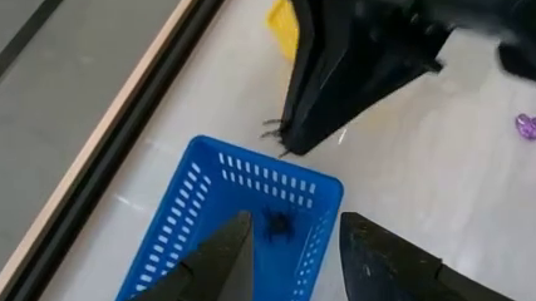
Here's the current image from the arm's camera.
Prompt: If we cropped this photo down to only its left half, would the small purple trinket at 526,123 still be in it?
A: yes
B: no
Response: B

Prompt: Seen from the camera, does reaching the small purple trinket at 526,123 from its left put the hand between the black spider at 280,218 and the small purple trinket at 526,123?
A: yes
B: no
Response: A

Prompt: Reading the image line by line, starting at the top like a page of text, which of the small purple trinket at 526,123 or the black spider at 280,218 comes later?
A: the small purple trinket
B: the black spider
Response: B

